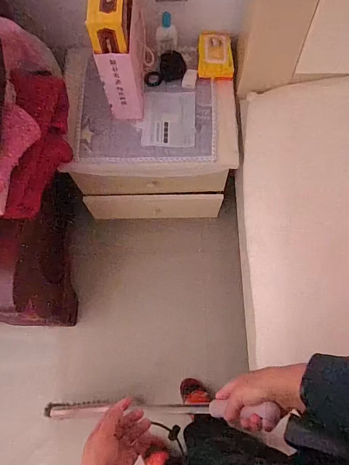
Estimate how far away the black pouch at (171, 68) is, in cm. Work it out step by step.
Edges: (172, 50), (172, 81)
Real size ≈ 8.9 cm
Size in the image = 81 − 50 = 31 px
Focal length ≈ 340 px
Depth = focal length × real size ÷ size in the image = 340 × 8.9 ÷ 31 = 97.6 cm
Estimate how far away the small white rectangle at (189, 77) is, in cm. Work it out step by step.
Edges: (189, 69), (189, 88)
Real size ≈ 5.7 cm
Size in the image = 88 − 69 = 19 px
Depth = focal length × real size ÷ size in the image = 340 × 5.7 ÷ 19 = 102.0 cm
